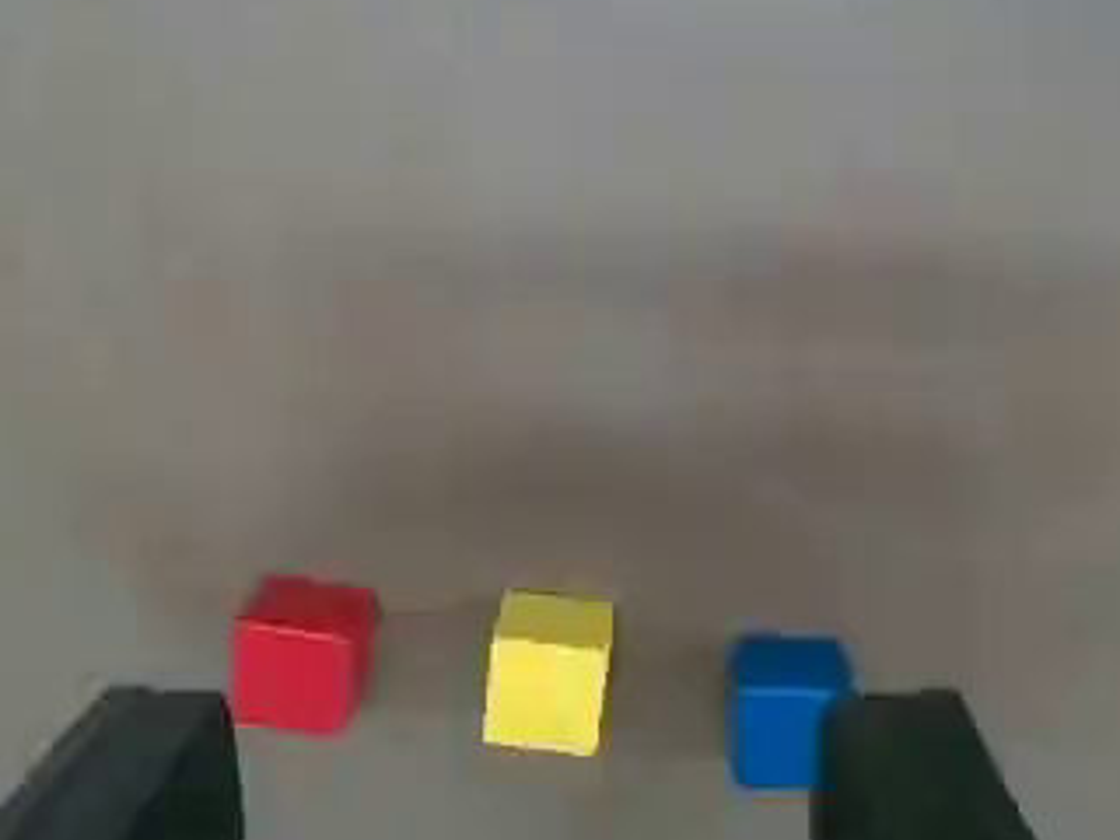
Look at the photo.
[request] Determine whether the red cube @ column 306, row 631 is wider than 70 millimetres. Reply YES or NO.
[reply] NO
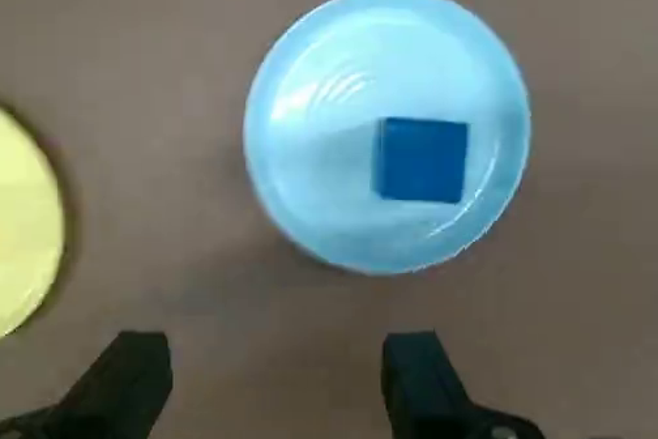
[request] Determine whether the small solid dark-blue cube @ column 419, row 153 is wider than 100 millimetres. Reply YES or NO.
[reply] NO
